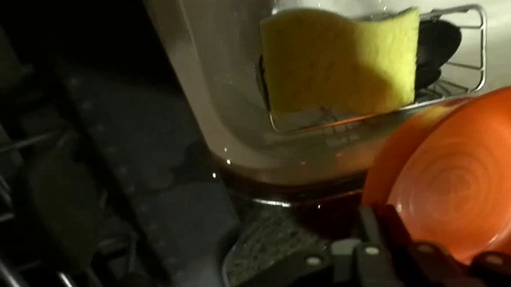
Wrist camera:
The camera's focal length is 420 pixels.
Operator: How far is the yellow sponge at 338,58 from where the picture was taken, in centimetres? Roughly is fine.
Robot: 30
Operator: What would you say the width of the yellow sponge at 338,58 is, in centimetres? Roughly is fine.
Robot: 7
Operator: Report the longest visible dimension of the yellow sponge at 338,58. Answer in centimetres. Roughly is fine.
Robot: 12
